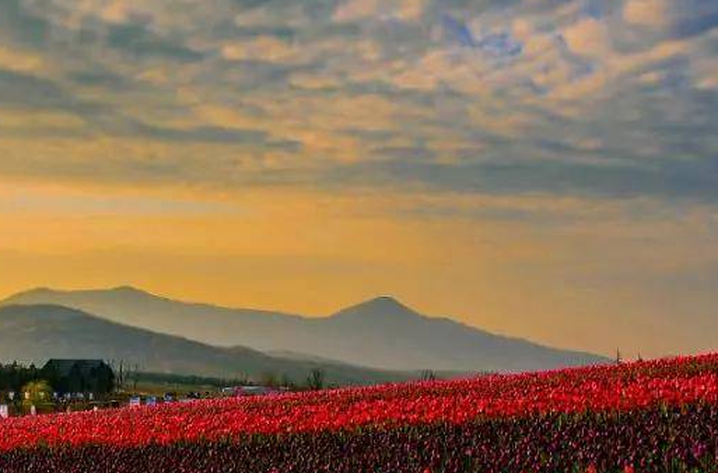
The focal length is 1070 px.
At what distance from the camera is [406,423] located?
18979 mm

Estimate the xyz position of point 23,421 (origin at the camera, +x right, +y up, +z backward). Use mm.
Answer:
(-9115, -5047, -28114)

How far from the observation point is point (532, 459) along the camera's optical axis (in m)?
15.4

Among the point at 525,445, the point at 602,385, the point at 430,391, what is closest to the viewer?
the point at 525,445

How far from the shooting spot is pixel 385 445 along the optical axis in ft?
55.5

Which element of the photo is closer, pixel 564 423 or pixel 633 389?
pixel 564 423

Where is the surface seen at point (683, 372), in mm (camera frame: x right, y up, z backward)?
(8051, -3482, -28311)

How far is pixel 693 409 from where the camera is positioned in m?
17.7

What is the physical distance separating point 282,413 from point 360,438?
5.42 metres

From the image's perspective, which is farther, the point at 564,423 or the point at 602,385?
the point at 602,385

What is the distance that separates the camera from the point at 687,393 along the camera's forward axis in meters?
18.9

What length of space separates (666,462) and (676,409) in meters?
3.48

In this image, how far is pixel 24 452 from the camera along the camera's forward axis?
66.4 feet

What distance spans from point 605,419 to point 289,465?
5.03 meters

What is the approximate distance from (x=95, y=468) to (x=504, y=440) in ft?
21.6

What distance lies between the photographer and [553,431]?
16892 millimetres

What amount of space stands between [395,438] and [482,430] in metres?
1.38

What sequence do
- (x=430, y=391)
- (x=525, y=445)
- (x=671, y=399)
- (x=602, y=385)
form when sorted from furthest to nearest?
(x=430, y=391)
(x=602, y=385)
(x=671, y=399)
(x=525, y=445)

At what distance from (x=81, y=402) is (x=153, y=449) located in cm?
5549

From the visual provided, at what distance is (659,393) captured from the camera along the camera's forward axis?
1934 cm

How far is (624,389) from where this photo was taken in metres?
20.8

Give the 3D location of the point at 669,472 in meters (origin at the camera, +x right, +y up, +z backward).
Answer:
(4.00, -3.09, -14.56)

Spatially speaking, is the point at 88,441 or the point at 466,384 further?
the point at 466,384
